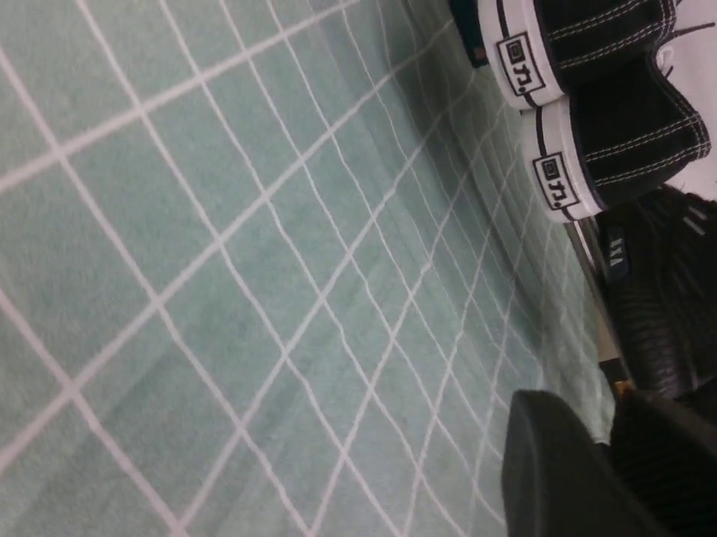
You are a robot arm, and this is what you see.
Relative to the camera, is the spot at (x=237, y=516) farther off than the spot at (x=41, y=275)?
Yes.
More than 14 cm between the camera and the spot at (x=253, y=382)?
Yes.
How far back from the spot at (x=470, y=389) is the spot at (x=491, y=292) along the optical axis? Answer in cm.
The spot at (x=491, y=292) is 8.4 cm farther back.
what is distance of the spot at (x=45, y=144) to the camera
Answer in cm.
Roughly 18.3 cm.
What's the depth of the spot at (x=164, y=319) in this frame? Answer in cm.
It's roughly 20.3 cm from the lens.
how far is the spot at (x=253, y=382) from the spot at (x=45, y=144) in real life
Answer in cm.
Best guess: 10.1 cm.
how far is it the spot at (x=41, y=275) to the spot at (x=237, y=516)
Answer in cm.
About 9.3 cm apart.
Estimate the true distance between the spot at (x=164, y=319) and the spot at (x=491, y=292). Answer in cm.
31.5 cm or so.
